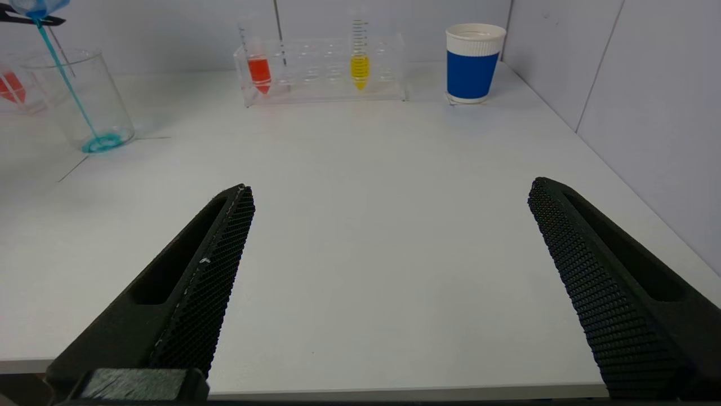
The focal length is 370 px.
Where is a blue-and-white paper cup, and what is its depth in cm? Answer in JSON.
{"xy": [474, 40], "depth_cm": 45.4}
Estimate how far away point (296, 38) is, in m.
0.647
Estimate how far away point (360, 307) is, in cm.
25.6
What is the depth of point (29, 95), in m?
0.557
